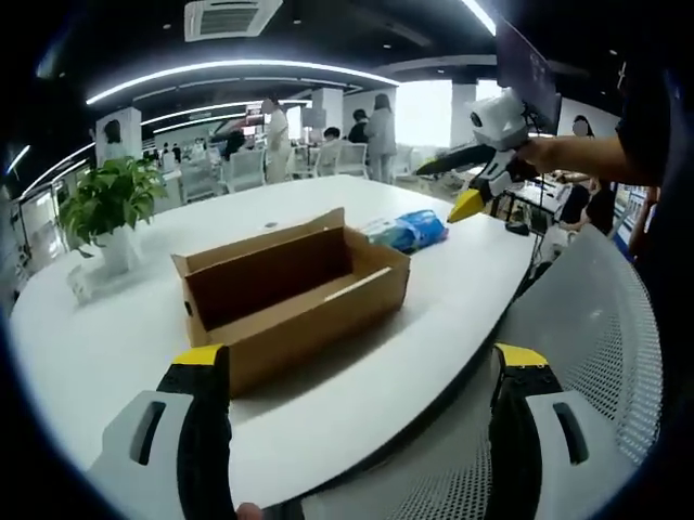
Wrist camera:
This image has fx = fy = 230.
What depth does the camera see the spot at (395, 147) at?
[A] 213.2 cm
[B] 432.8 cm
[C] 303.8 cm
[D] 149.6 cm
[C]
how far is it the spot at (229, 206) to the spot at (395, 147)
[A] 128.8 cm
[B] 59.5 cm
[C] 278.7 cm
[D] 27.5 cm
[C]
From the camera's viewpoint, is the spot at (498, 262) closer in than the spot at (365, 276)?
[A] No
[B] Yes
[A]
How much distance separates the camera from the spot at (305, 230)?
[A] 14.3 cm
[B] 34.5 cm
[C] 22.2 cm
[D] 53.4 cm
[D]
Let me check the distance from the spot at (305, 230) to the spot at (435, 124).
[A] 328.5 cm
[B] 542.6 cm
[B]
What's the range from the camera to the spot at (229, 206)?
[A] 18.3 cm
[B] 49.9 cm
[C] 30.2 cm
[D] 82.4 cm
[D]
